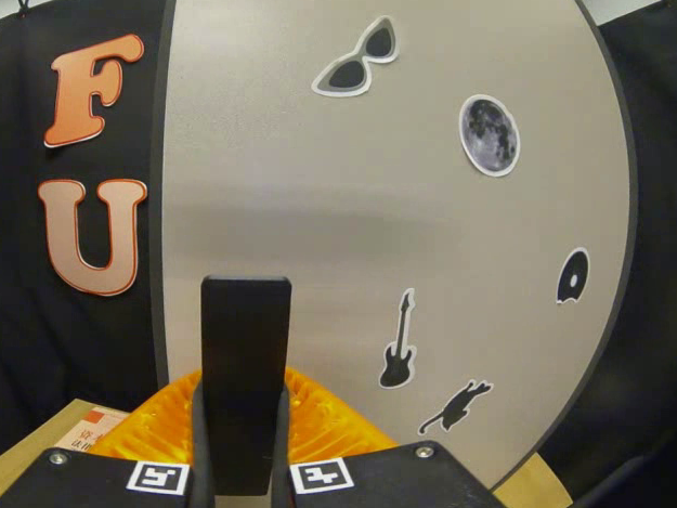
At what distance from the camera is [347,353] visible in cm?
19.0

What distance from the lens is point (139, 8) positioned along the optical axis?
22.27 inches

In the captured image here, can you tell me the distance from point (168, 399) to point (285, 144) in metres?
0.143

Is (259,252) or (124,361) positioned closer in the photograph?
(259,252)

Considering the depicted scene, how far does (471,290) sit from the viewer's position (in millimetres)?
202

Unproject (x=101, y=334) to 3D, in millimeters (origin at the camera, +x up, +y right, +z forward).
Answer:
(-226, -516, 653)

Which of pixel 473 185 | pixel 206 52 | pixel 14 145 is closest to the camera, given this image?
pixel 206 52

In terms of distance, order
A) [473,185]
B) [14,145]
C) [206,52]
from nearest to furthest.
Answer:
[206,52], [473,185], [14,145]

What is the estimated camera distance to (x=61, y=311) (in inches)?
24.88

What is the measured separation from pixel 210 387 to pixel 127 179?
25.48 inches

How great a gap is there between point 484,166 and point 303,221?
0.114 m

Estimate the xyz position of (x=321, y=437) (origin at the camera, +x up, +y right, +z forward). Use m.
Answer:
(-0.066, -0.001, 0.099)

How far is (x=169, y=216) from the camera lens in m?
0.157

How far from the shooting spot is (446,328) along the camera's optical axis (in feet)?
0.664

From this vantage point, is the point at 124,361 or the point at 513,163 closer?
the point at 513,163

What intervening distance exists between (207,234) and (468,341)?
0.170 metres

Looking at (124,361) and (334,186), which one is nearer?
(334,186)

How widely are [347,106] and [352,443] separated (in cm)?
17.1

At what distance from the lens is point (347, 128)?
0.174 meters

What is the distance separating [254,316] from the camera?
0.411ft

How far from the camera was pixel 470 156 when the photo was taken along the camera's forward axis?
0.190 metres

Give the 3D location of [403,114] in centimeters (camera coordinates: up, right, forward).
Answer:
(8.4, 3.9, 17.8)

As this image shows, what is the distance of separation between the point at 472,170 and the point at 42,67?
996 millimetres
